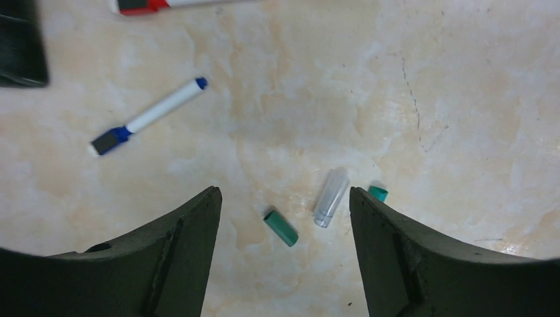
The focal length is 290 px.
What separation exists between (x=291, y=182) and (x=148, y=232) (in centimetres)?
14.4

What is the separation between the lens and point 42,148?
0.237 meters

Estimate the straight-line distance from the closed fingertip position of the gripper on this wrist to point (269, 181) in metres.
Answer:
0.075

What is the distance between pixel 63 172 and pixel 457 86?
317mm

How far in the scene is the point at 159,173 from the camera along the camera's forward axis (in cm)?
23.2

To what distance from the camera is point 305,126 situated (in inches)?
8.26

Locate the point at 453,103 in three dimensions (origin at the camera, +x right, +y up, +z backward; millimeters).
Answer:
(116, 38, -195)

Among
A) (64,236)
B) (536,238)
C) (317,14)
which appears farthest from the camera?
(64,236)

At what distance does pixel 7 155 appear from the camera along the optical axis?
0.243 metres

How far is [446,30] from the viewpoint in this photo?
184 mm

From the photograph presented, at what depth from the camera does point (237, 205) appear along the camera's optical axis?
23.2 centimetres

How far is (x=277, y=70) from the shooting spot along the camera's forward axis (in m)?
0.202

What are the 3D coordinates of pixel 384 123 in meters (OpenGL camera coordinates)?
(0.072, 0.025, -0.204)

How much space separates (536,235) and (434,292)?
0.215 m

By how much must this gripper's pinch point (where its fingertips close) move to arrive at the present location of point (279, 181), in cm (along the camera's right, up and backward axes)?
(-0.4, 0.2, -7.4)

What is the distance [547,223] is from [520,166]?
5.1 centimetres

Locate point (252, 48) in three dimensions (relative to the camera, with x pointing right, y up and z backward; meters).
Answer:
(-0.022, 0.077, -0.200)

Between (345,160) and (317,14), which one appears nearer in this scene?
(317,14)

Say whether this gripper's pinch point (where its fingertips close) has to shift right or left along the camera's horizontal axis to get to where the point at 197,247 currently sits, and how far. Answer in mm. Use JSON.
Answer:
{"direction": "left", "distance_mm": 33}

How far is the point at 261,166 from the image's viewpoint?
221 mm

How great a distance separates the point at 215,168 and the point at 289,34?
113mm

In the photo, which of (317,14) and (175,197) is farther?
(175,197)

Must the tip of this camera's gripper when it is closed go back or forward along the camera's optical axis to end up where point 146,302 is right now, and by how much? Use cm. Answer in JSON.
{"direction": "back", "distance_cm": 8.0}

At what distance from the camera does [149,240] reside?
0.079 metres

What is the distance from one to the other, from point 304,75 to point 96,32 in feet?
0.517

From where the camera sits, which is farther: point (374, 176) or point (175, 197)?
point (175, 197)

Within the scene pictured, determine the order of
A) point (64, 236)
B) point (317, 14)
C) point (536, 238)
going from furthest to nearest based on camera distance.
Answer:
point (64, 236) → point (536, 238) → point (317, 14)
